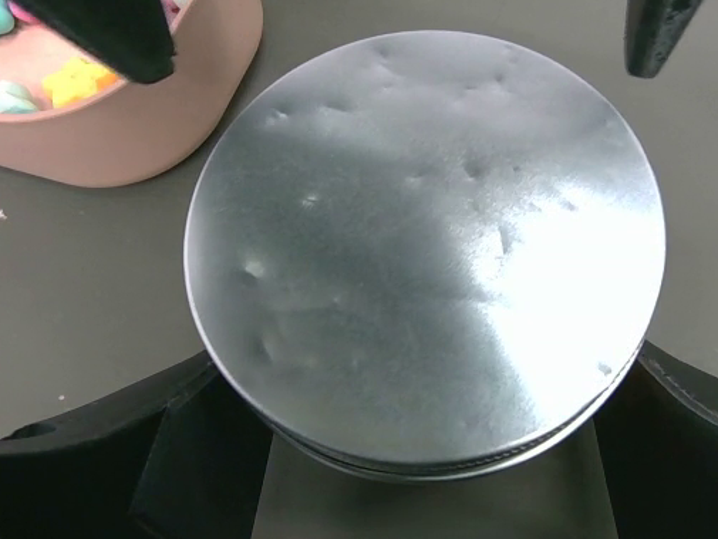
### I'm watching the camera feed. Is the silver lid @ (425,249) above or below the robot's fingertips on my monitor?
Above.

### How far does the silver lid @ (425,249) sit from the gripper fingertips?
2.5 inches.

